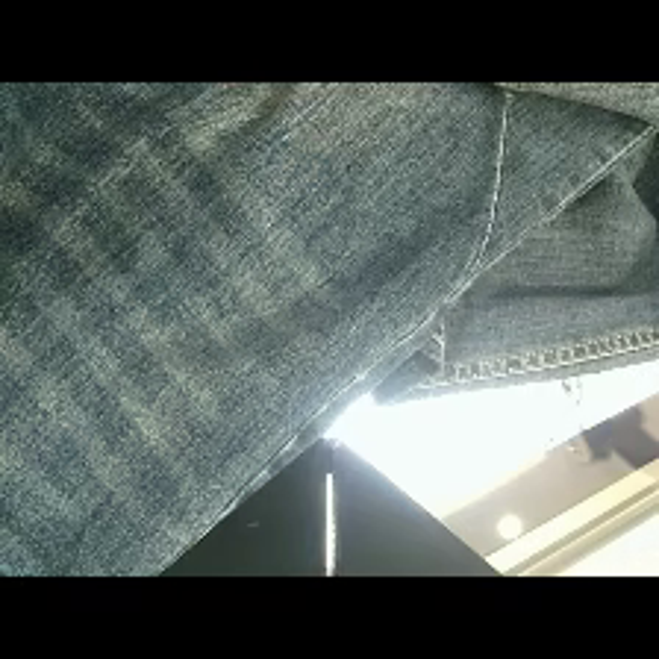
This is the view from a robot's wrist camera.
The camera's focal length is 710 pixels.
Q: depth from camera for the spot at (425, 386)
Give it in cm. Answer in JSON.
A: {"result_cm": 32}
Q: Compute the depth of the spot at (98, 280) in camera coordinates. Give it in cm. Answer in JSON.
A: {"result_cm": 27}
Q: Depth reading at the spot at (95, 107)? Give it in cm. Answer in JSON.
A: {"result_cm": 26}
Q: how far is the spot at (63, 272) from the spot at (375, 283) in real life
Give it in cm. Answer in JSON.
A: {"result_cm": 12}
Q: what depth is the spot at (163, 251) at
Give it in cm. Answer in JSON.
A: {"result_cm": 28}
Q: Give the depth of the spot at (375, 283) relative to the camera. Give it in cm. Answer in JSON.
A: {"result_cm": 29}
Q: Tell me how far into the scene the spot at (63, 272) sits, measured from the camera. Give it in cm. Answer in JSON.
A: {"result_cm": 27}
